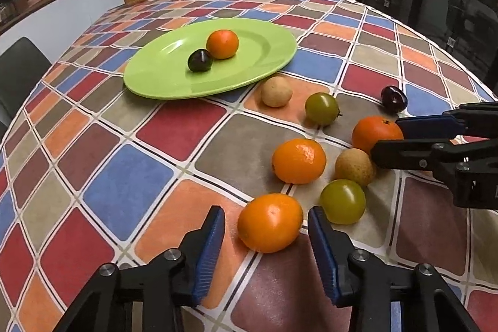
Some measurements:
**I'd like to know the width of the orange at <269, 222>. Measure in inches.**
about 1.3 inches

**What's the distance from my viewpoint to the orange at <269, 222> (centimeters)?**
about 11.0 centimeters

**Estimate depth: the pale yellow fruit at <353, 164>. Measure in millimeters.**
about 139 millimeters

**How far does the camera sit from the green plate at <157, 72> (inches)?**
about 9.7 inches

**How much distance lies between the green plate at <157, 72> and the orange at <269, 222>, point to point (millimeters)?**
about 234 millimeters

